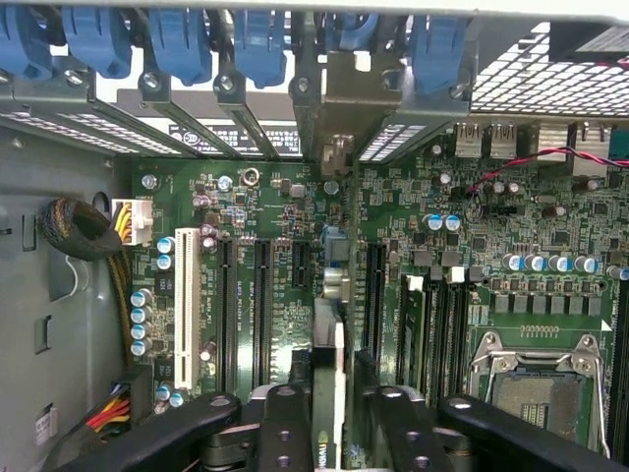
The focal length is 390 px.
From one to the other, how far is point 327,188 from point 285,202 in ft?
0.080

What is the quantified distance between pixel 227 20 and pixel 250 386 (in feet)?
0.606

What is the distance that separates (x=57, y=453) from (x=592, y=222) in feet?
0.937

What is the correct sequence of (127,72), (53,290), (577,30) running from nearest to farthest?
1. (577,30)
2. (127,72)
3. (53,290)

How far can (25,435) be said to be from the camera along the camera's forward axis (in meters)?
0.150

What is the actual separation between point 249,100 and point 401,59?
0.138 feet

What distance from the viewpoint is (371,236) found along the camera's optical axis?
21.4cm

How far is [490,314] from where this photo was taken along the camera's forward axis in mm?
216

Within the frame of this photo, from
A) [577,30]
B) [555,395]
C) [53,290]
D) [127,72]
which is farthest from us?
[555,395]

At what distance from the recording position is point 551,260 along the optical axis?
0.696ft

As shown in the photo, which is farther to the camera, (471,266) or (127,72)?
(471,266)

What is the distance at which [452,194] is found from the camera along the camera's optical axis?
20.9cm

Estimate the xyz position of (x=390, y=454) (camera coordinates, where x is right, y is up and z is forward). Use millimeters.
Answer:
(16, -43, 78)

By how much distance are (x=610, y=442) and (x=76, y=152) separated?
323 mm

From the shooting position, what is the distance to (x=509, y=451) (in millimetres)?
85

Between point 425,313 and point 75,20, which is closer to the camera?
point 75,20

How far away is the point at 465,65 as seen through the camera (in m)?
0.101

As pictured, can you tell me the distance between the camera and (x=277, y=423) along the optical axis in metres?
0.090

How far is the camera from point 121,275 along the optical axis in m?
0.208

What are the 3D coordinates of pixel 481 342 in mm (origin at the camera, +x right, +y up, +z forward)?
(94, -57, 216)

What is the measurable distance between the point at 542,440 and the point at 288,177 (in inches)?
6.44

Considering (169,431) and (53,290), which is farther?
(53,290)

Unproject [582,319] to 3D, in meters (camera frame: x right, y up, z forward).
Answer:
(0.152, -0.044, 0.216)
